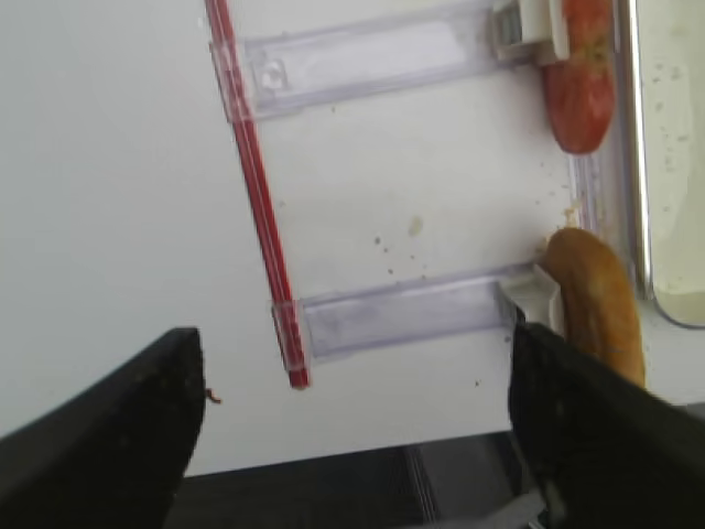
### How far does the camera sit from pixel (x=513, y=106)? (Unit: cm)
Approximately 27 centimeters.

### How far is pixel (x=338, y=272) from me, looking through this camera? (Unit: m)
Approximately 0.29 meters.

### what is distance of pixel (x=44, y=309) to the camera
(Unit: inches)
Approximately 12 inches.

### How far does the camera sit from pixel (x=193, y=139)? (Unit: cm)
Approximately 27 centimeters.

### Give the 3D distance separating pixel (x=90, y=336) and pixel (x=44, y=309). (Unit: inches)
Approximately 1 inch.

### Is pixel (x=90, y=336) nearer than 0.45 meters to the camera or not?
Yes.

